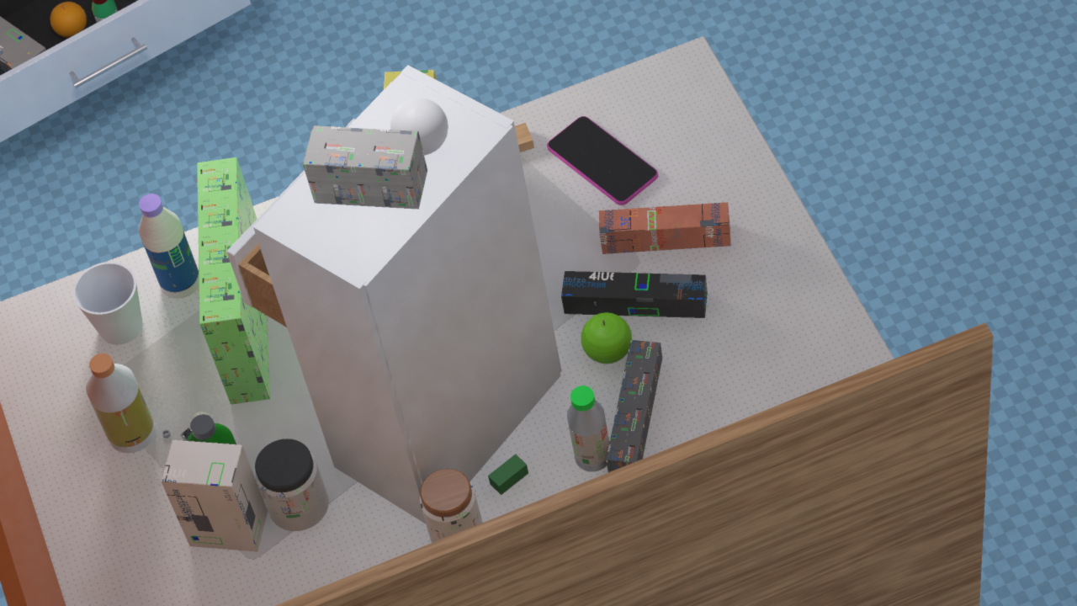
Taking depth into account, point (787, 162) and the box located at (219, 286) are 1.5 m apart.
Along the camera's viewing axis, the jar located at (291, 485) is 3.2 m out.
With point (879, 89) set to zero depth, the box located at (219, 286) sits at -1.3 m.
